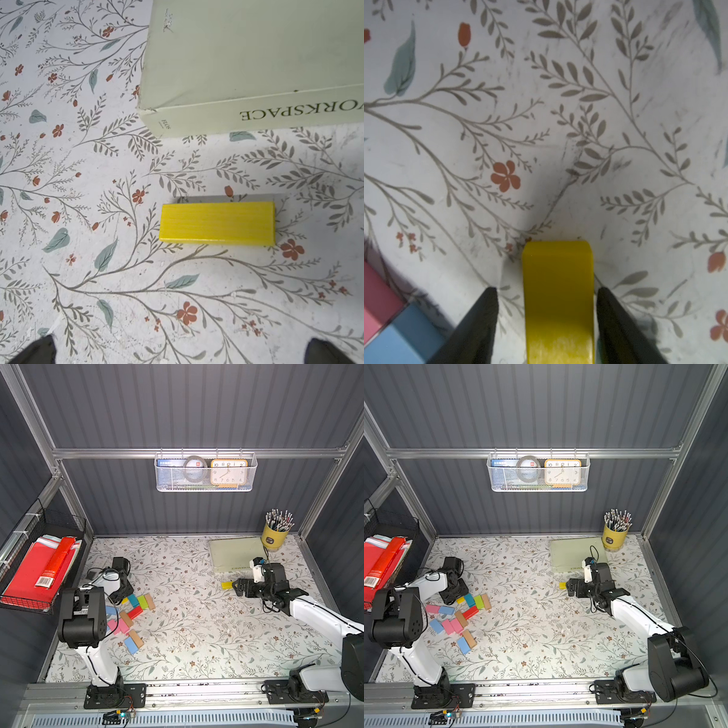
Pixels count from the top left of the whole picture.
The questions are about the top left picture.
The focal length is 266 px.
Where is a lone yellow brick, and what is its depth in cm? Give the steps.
Pixel: (217, 222)
Edge pixels: (160, 223), (275, 223)
Apparent size = 275 - 160 = 115 px
Actual size ≈ 8.9 cm
Distance = focal length * actual size / apparent size = 266 * 8.9 / 115 = 20.6 cm
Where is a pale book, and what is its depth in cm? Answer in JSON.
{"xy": [308, 31], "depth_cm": 19.2}
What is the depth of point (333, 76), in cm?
17.7
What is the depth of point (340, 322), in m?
0.17
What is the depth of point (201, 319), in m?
0.20
